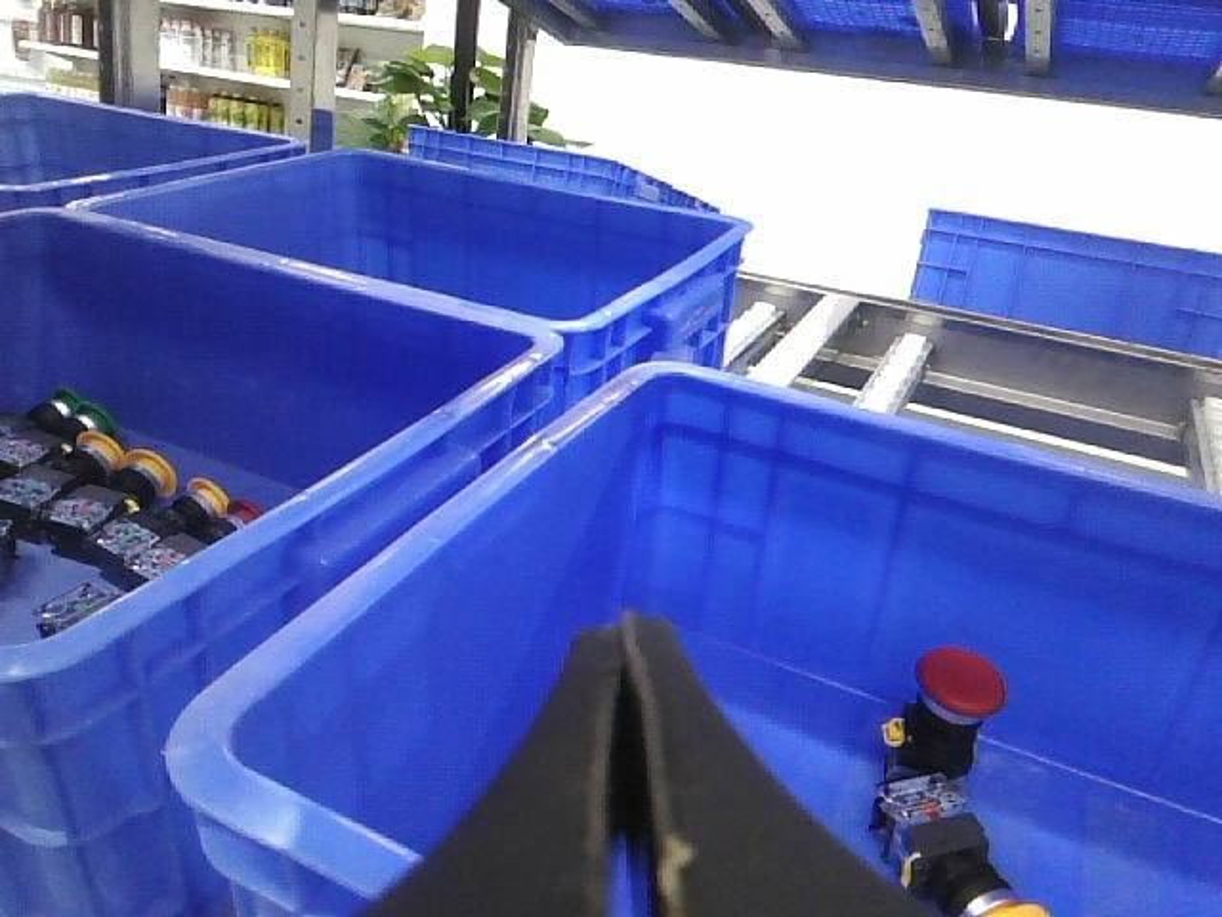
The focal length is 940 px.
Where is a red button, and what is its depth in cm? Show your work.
Position in the image: (957, 679)
Opposite edges: (919, 682), (1005, 682)
Size in pixels = 1005 − 919 = 86 px
True size ≈ 3.8 cm
Distance from the camera = focal length × true size ÷ size in pixels = 940 × 3.8 ÷ 86 = 41.5 cm
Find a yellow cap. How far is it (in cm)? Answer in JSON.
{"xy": [149, 459], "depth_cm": 60.8}
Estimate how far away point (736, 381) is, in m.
0.474
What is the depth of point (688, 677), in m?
0.095
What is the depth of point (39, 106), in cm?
100.9
